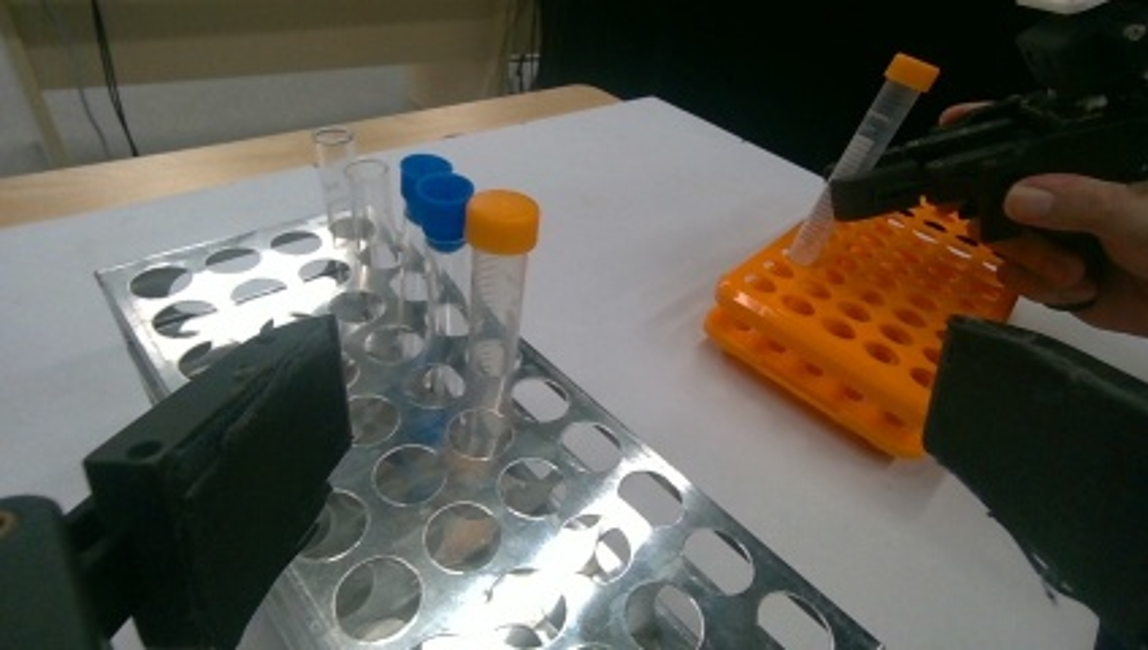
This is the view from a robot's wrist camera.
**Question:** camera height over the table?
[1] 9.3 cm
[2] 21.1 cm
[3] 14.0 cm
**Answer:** 2

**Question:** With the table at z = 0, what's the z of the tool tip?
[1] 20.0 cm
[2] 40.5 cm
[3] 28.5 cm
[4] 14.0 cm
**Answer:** 4

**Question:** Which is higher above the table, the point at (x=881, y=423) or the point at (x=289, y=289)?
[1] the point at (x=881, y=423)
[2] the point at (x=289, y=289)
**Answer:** 2

